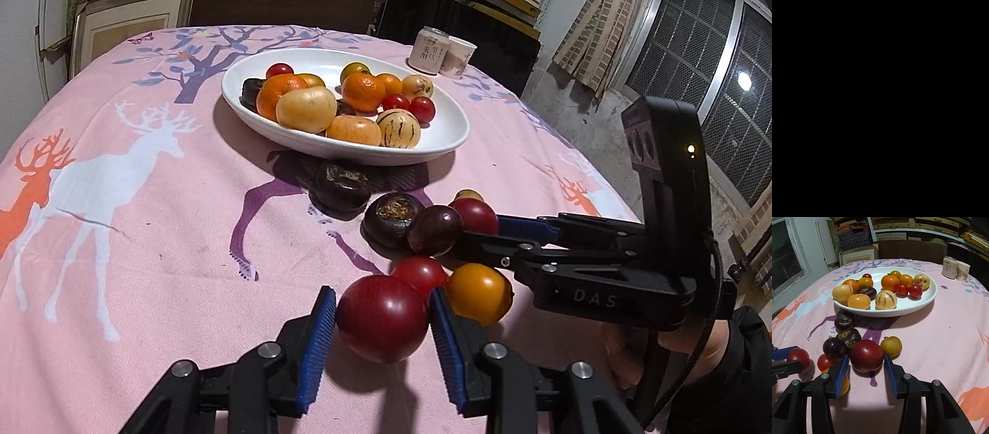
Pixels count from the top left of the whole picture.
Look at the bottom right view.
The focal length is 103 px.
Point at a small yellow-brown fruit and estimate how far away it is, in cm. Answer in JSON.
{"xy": [891, 345], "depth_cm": 12.4}
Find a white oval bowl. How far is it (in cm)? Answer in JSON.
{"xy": [926, 303], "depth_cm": 14.1}
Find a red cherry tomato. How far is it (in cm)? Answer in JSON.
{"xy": [824, 362], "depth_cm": 12.5}
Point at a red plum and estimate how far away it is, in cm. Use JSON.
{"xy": [799, 356], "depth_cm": 11.4}
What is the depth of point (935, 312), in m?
0.171
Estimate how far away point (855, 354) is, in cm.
10.9
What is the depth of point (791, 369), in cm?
9.6
